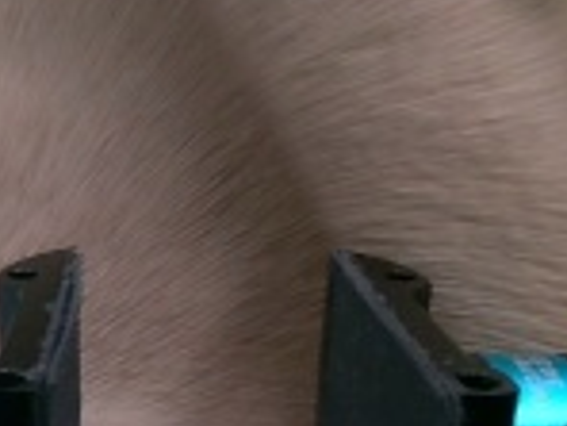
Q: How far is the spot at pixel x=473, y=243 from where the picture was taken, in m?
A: 0.11m.
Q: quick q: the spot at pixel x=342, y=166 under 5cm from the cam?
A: No.
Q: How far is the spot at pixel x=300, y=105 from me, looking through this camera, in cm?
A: 12cm.
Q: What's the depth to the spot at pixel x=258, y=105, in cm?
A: 12cm.
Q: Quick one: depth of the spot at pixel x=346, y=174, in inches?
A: 4in.
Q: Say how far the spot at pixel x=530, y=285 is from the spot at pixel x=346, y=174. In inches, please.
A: 1in.
